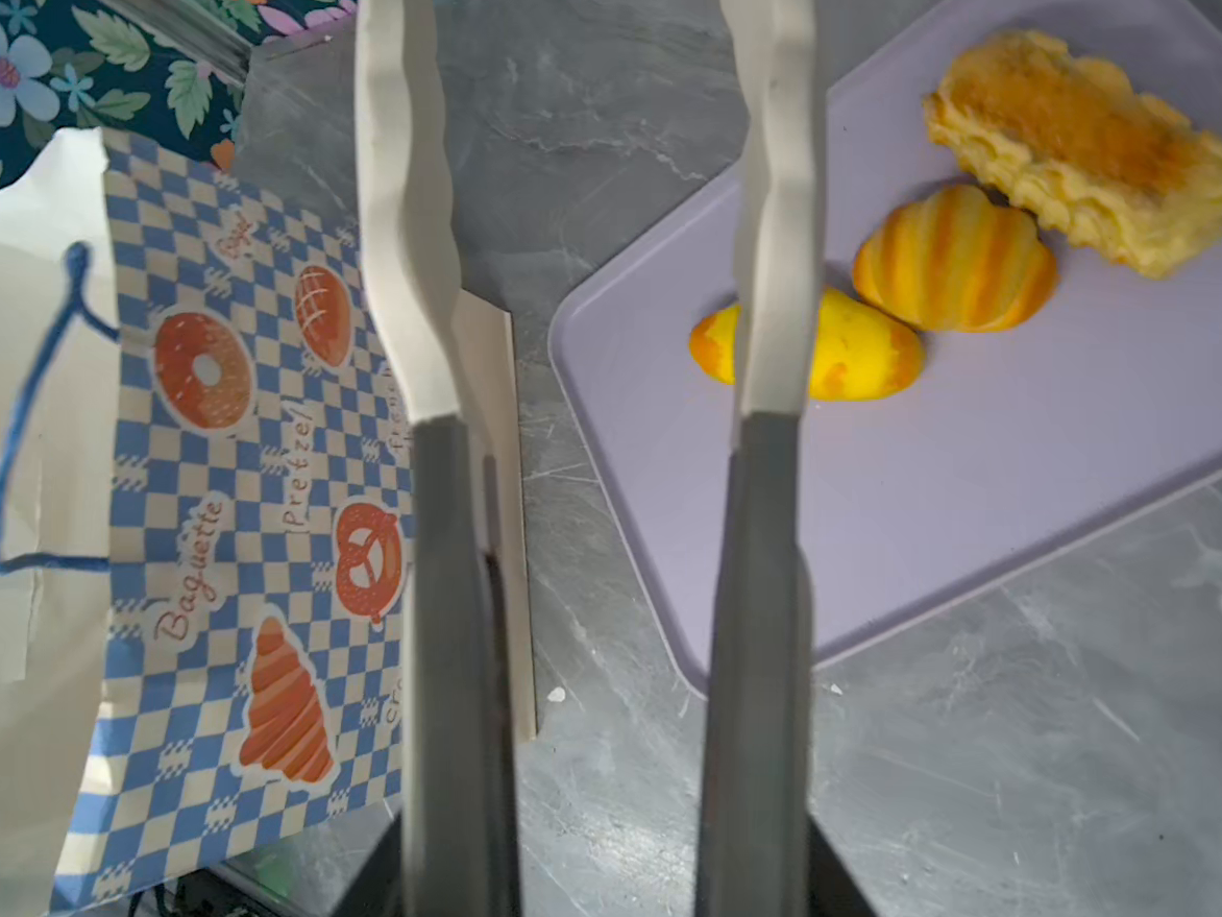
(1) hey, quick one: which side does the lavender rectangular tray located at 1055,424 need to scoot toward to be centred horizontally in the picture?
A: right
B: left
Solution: B
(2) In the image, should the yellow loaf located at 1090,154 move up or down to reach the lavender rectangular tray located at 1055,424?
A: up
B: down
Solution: B
